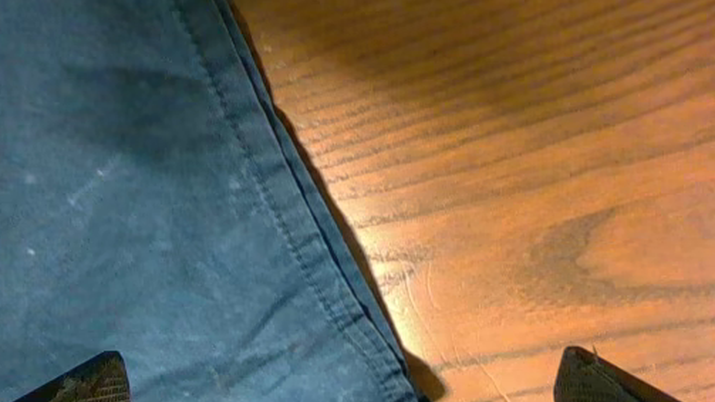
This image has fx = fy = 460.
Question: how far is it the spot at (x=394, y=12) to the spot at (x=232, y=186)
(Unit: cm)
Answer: 8.0 cm

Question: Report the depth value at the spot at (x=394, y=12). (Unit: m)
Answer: 0.152 m

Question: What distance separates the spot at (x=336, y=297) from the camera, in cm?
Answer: 17.7 cm

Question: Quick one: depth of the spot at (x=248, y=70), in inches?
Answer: 6.0 in

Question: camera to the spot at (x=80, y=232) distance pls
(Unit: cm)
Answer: 16.2 cm

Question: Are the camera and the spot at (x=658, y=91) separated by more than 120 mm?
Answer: Yes

